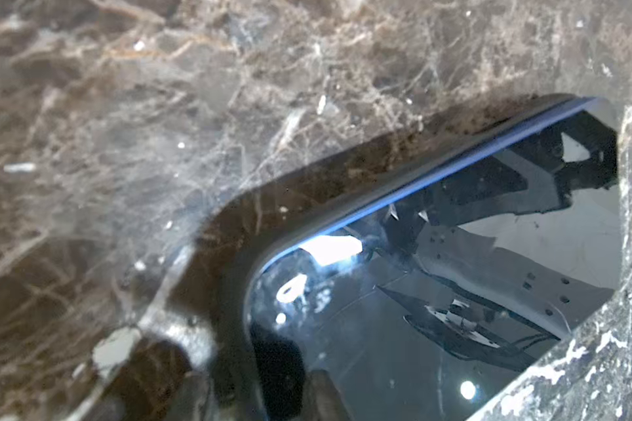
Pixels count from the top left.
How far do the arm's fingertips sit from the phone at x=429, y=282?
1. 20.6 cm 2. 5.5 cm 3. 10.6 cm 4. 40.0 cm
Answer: 2. 5.5 cm
